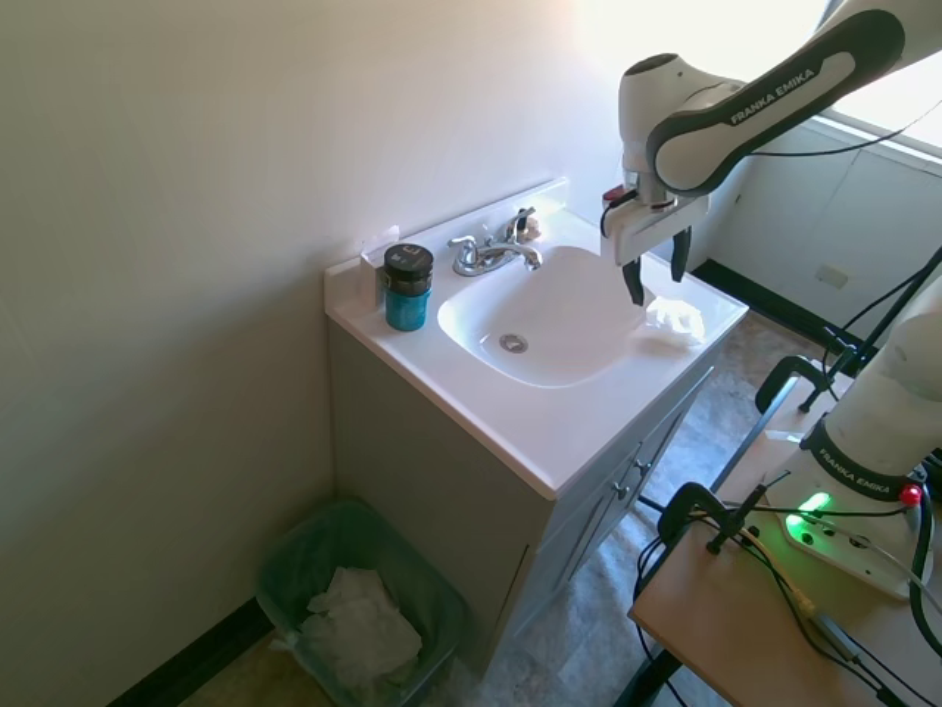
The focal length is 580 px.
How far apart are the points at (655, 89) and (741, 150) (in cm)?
15.4
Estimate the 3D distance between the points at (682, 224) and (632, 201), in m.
0.11
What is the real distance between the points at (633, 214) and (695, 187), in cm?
14.7
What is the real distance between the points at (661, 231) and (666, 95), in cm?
19.9
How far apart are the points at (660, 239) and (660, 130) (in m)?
0.22
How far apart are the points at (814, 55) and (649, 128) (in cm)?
21.7
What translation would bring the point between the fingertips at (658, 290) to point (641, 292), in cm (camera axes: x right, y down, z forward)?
-4.0, 0.6, -3.8
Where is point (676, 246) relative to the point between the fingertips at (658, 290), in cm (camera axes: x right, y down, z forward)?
2.0, -6.7, -2.5
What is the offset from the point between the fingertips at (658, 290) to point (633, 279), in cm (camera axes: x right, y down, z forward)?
-5.6, -1.2, -5.5
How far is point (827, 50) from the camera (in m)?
0.53
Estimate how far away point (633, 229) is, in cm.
81.9
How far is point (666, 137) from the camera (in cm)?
64.8
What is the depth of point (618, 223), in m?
0.80
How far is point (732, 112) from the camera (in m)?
0.60
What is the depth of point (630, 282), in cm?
89.2
